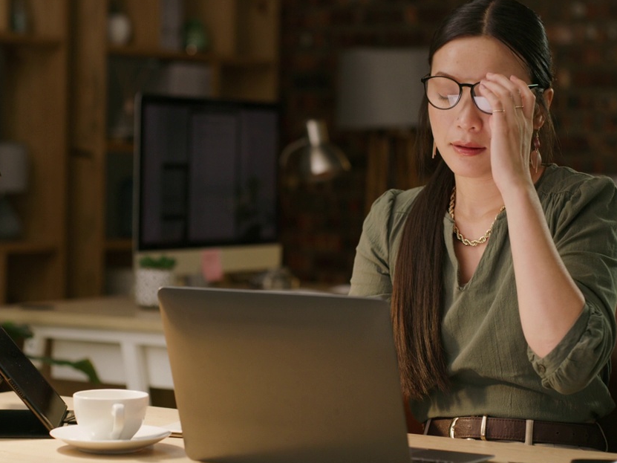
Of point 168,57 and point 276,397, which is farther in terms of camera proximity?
point 168,57

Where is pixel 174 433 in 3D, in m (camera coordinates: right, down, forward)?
(-0.17, 0.26, 1.49)

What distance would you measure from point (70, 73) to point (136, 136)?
1.41m

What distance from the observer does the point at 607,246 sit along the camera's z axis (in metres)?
1.56

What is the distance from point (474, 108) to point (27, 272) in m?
3.13

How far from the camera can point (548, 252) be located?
141 cm

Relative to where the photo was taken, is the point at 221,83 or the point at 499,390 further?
the point at 221,83

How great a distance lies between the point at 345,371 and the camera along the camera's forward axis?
118 cm

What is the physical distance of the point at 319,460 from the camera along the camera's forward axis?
1228 millimetres

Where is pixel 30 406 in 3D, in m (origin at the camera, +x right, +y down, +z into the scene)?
(-0.35, 0.22, 1.47)

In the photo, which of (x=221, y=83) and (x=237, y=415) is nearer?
(x=237, y=415)

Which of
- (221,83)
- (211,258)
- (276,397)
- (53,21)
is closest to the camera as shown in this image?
(276,397)

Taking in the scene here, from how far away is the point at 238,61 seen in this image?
16.4 ft

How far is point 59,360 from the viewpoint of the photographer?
278 cm

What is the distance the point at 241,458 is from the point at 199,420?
7 cm

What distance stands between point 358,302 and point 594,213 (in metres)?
0.57

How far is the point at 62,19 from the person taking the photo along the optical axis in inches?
168

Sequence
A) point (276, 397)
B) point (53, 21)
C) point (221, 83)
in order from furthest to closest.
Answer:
point (221, 83)
point (53, 21)
point (276, 397)

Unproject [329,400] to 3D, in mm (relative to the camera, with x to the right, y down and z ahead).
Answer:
(22, 176, 1199)

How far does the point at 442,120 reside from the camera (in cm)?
162

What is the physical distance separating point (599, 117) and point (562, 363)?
11.9 ft

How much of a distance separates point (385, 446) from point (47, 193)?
132 inches

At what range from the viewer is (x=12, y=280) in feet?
14.5
